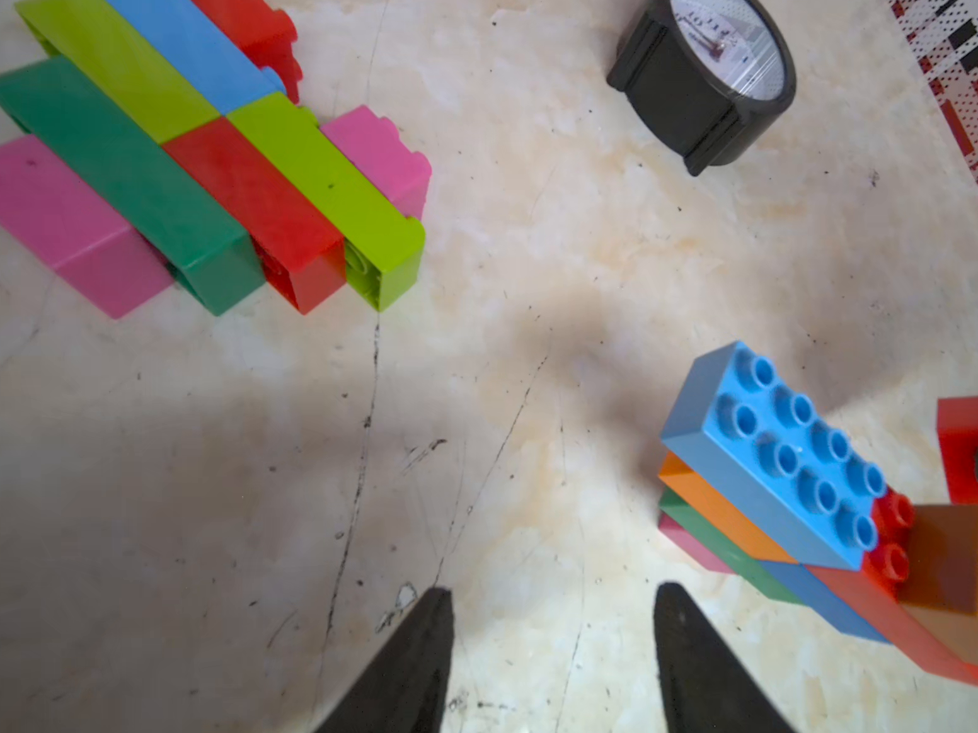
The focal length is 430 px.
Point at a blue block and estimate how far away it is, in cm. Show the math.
Position in the image: (748, 432)
Edges: (738, 508), (819, 417)
Span in pixels = √((819 − 738)² + (508 − 417)²) = 122 px
True span ≈ 3.4 cm
Depth = focal length × true span ÷ span in pixels = 430 × 3.4 ÷ 122 = 12.0 cm
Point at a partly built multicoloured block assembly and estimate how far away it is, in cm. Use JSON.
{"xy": [929, 579], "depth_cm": 12.3}
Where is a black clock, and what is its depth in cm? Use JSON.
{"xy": [702, 70], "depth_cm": 22.3}
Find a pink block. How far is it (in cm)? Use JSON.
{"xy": [362, 136], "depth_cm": 14.4}
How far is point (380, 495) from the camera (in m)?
0.15
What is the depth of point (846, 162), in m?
0.34
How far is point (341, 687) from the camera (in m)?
0.13
